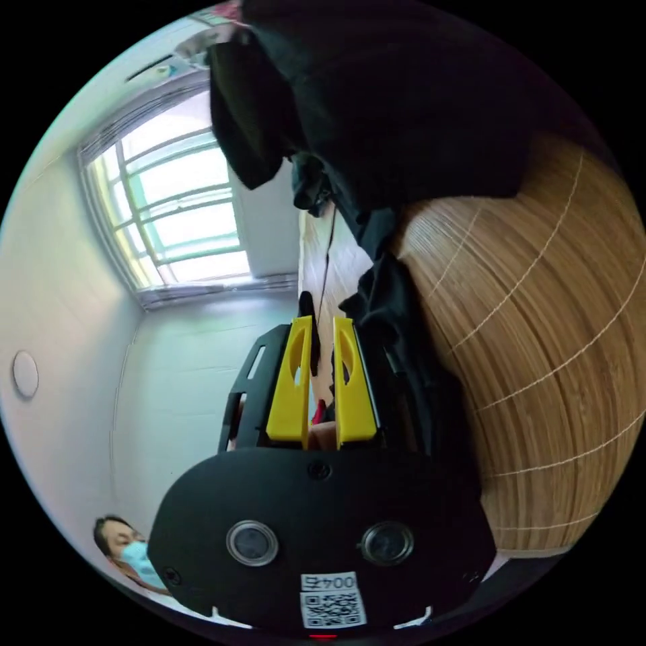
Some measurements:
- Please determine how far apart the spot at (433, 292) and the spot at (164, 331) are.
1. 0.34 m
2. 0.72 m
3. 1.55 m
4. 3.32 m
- 4.
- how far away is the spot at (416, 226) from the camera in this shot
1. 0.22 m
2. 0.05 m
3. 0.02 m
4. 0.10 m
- 1.
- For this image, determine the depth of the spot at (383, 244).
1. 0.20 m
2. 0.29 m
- 2.
